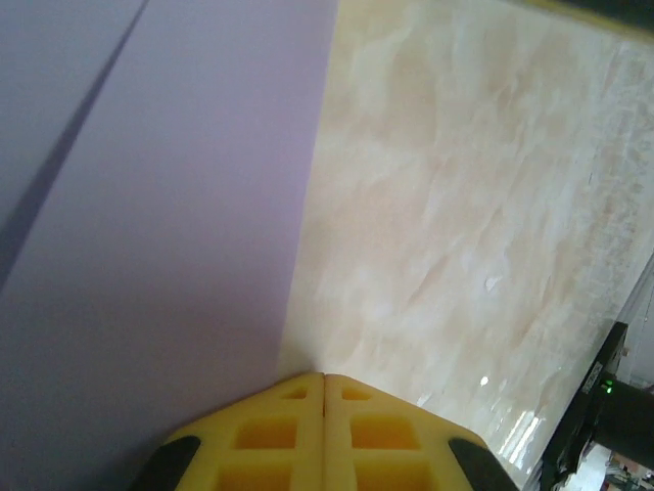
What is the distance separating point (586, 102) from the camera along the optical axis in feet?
0.598

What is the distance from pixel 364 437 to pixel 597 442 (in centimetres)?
40.9

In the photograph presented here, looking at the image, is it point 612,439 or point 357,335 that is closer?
point 357,335

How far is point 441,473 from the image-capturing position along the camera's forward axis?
56 mm

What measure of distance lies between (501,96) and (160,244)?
11.2 centimetres

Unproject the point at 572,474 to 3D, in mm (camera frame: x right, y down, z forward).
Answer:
(217, 193, 341)

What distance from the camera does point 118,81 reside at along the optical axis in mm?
52

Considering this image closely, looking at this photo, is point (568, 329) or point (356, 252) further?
point (568, 329)

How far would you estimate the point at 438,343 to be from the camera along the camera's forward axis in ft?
0.443

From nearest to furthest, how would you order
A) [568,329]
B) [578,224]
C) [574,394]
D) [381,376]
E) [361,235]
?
[361,235] → [381,376] → [578,224] → [568,329] → [574,394]

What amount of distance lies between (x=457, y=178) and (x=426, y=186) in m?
0.016

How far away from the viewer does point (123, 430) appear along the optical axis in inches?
2.51

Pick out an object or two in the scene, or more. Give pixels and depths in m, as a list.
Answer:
- paper [153,256]: 0.060 m

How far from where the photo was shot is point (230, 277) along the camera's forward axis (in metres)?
0.071

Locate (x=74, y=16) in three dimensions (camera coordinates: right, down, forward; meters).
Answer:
(-0.029, -0.027, 0.047)

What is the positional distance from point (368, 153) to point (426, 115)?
0.076ft

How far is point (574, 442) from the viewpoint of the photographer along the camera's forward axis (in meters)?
0.343

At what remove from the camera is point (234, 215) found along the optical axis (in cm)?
6.8
